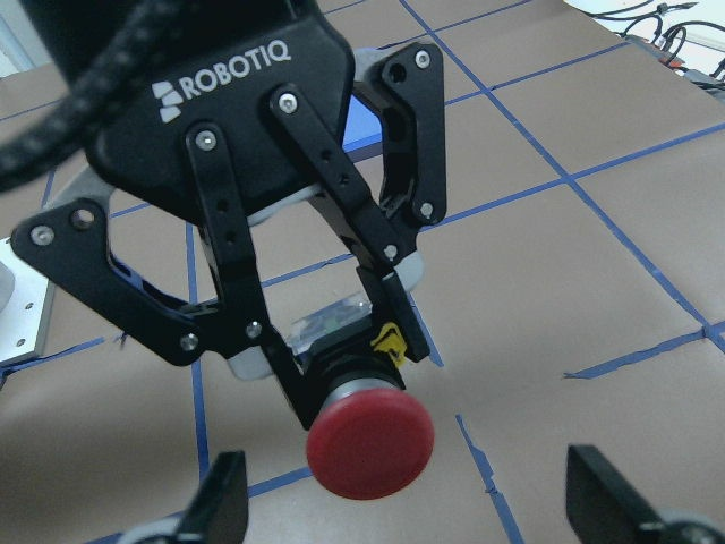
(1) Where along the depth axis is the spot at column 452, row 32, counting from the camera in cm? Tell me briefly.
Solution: Maybe 94.8 cm.
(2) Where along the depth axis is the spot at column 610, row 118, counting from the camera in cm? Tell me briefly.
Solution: Maybe 70.3 cm.
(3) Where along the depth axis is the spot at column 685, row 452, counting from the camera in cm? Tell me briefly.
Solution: Maybe 41.8 cm.
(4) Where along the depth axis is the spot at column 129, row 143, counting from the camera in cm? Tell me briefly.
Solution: Maybe 15.2 cm.
